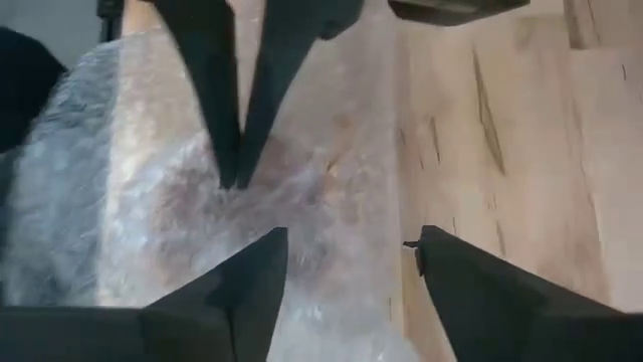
<question>Quick sanity check: the wrap at (202, 201) more than 13 centimetres out from the camera? (Y/N)</question>
<answer>Y</answer>
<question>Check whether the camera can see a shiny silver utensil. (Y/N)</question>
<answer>N</answer>
